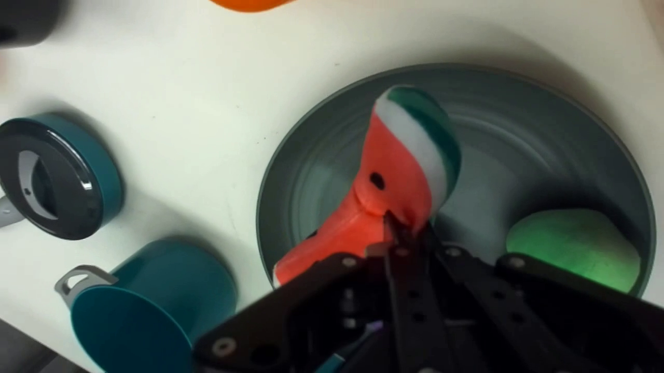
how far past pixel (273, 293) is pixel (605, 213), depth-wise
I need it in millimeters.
Estimated 122 mm.
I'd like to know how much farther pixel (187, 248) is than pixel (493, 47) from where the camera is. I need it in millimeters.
The gap is 114 mm.
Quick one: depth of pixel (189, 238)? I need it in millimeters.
I'd say 344 mm.
